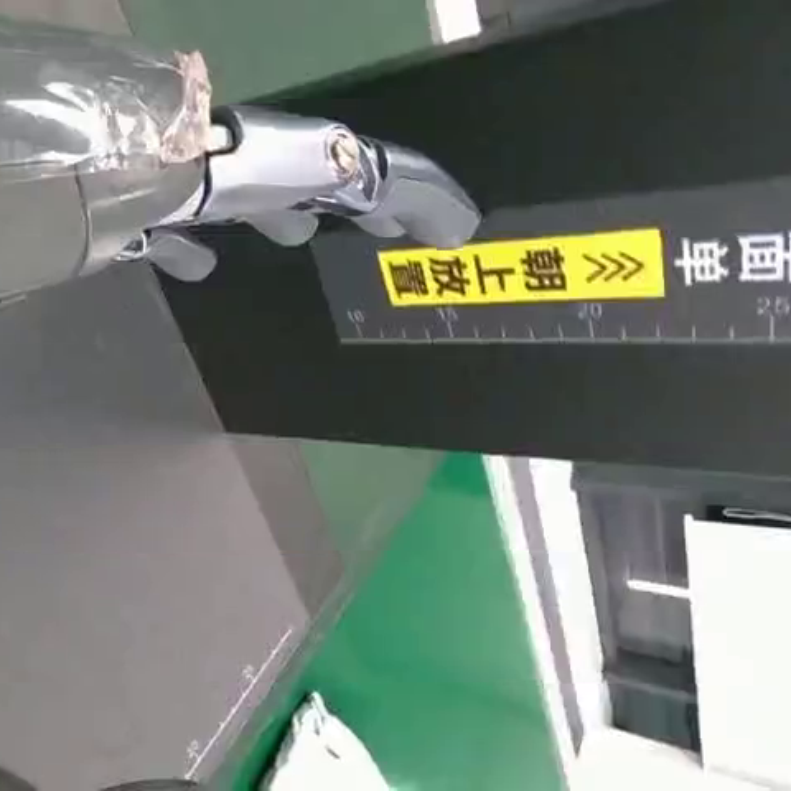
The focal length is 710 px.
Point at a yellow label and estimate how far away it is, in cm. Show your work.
Position in the image: (590, 267)
Edge pixels: (383, 273), (663, 263)
Size in pixels = √((663 - 383)² + (273 - 263)²) = 280 px
Real size ≈ 9.2 cm
Distance from the camera = focal length × real size / size in pixels = 710 × 9.2 / 280 = 23.3 cm
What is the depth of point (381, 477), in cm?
53.2
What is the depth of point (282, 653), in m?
0.419
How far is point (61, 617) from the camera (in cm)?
29.0
